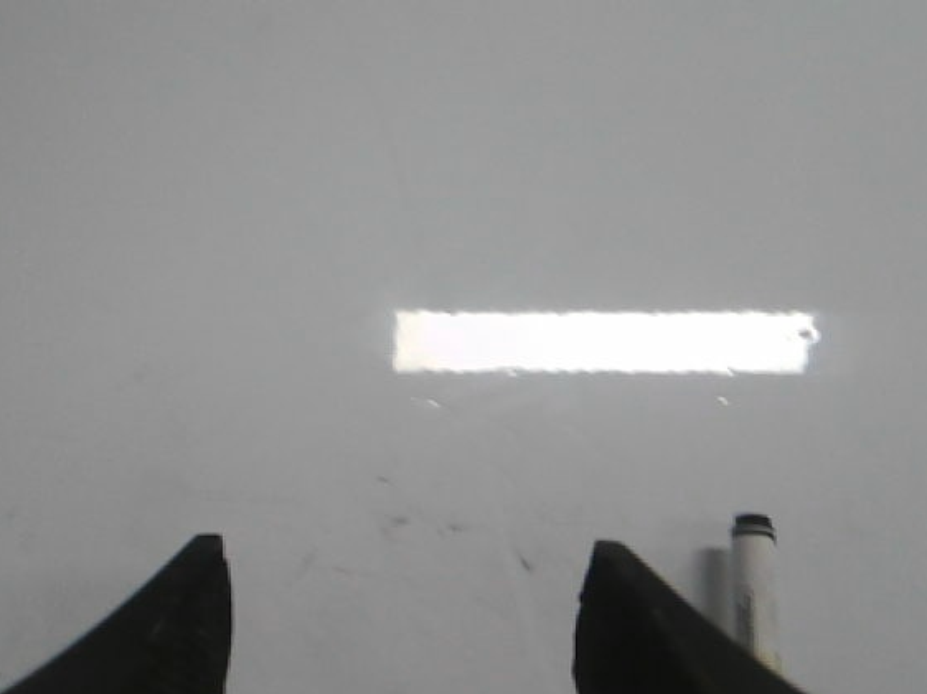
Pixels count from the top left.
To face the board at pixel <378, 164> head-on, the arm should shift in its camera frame up.
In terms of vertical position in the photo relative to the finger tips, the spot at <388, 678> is further down.
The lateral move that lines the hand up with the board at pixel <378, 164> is 1.1 centimeters left.
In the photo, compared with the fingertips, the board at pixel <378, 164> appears higher.
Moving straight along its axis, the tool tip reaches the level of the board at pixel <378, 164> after 28.4 centimeters.
